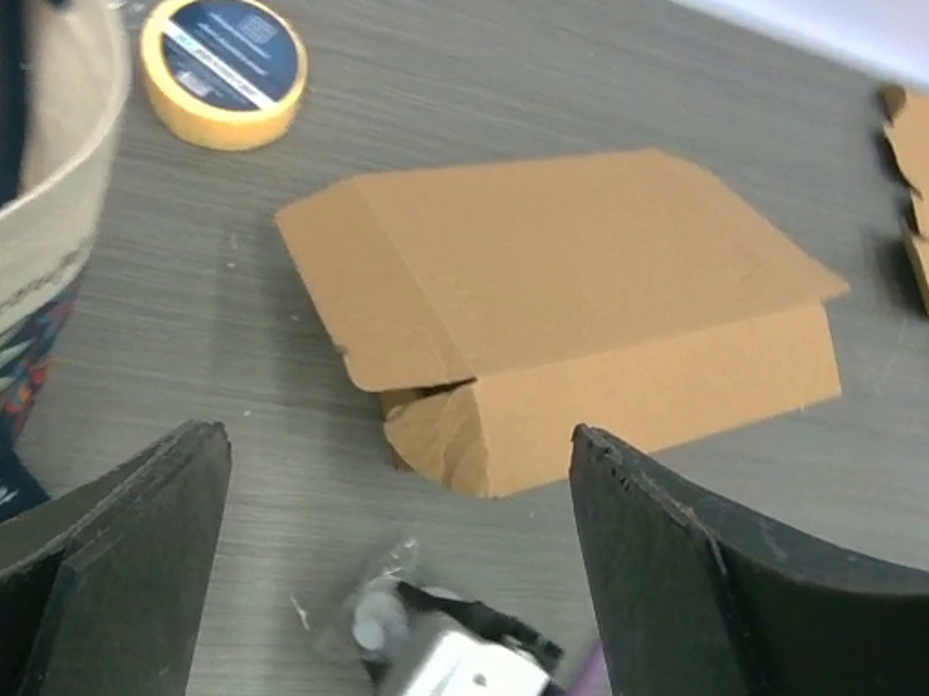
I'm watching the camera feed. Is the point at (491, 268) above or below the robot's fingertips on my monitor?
Above.
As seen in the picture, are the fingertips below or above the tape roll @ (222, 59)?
Below.
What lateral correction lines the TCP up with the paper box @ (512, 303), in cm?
Right 5.9 cm.
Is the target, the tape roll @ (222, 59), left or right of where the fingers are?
Left.
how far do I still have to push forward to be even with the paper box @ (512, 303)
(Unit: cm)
19.1 cm.
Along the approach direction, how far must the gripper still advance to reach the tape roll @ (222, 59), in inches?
14.8 in.
